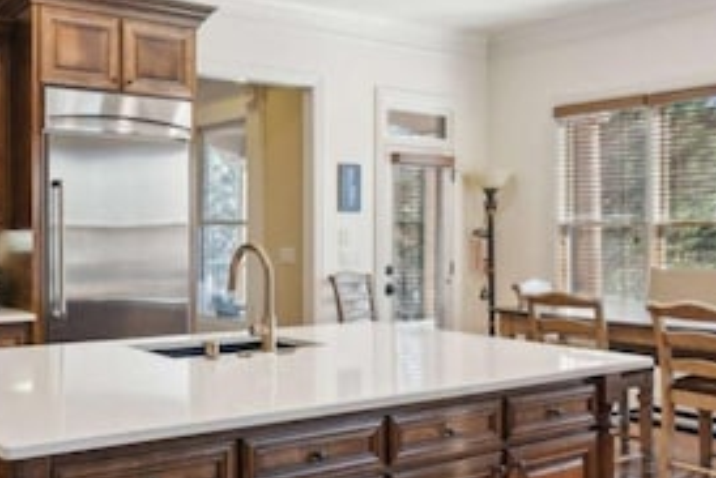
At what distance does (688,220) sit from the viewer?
6314mm

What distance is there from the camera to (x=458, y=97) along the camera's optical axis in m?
7.18

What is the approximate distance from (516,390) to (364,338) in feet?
2.55

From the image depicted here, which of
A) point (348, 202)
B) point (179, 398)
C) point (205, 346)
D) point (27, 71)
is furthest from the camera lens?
point (348, 202)

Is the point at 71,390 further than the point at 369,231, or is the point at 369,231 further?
the point at 369,231

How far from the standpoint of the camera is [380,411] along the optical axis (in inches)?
90.7

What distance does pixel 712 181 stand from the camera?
622 centimetres

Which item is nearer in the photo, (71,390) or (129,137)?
(71,390)

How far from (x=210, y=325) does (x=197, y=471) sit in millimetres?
5206

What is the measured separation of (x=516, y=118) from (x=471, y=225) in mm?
927

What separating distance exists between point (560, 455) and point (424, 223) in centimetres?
428

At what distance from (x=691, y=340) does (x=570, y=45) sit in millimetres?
3201

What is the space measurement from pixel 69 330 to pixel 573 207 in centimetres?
420

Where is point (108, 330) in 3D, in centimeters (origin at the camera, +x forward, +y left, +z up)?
(429, 132, -49)

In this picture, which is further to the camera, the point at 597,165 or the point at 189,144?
the point at 597,165

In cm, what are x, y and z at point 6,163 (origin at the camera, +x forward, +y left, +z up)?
(424, 188, 41)

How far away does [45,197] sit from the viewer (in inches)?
160

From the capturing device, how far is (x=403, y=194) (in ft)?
22.5

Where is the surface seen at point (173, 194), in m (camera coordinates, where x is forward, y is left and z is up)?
(4.59, 1.03, 0.25)

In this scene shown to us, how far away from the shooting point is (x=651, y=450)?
195 inches

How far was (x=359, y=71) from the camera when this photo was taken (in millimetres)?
6475

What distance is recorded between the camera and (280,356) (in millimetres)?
2802

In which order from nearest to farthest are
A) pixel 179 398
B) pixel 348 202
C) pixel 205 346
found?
pixel 179 398 → pixel 205 346 → pixel 348 202
